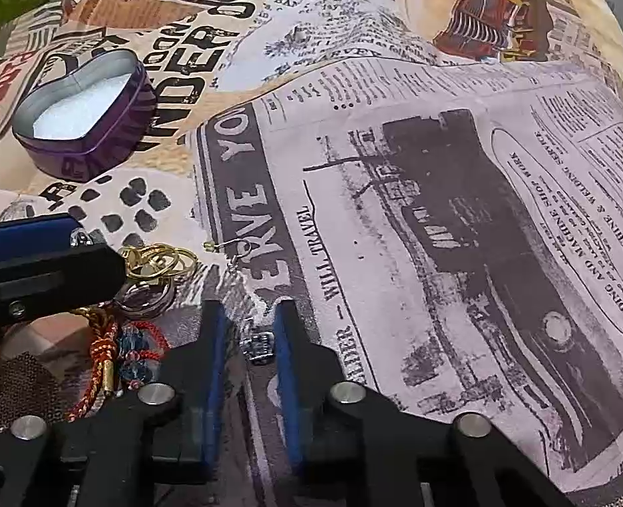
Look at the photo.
Input: Relative to the camera, is the newspaper-print blanket @ (456, 186) farther off than the spot @ (261, 348)? True or false?
Output: True
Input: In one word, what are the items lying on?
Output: Fabric
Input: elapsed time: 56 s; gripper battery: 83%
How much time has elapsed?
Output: The elapsed time is 56 seconds.
Input: Point (16, 253) — depth? Use inches.
Output: 4.6 inches
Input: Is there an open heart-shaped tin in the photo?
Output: Yes, at the upper left
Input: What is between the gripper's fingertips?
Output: A small silvery object
Input: camera to point (205, 118) distance pls
Use inches.
Output: 9.3 inches
Input: ok so point (277, 286) and point (329, 455), which one is further away from the camera in this shot
Output: Point (277, 286)
